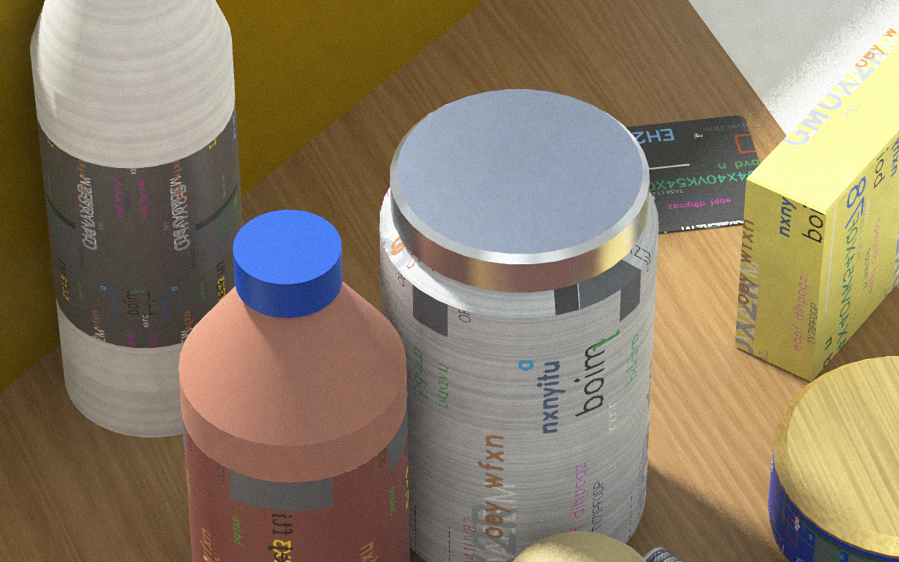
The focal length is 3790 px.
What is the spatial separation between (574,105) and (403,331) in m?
0.083

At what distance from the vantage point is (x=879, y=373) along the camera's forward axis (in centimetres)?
117.2

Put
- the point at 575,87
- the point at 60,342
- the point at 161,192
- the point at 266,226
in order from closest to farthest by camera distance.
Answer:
1. the point at 266,226
2. the point at 161,192
3. the point at 60,342
4. the point at 575,87

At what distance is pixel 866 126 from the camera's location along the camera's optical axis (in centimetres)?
119.5

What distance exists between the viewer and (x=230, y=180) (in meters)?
1.151

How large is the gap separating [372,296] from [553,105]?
0.164 meters

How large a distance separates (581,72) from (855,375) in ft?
0.671

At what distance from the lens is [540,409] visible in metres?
1.094

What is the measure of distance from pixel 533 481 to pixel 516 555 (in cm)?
3.2

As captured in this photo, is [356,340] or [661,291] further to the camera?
[661,291]

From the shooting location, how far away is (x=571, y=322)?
107.3 cm

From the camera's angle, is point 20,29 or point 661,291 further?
point 661,291

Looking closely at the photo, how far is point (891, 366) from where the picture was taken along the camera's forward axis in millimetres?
1174

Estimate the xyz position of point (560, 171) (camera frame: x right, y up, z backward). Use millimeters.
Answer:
(32, 31, -1083)

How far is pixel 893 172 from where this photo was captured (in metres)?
1.203

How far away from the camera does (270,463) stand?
1.060m

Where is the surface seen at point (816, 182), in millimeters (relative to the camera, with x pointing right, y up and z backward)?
(114, 31, -1176)

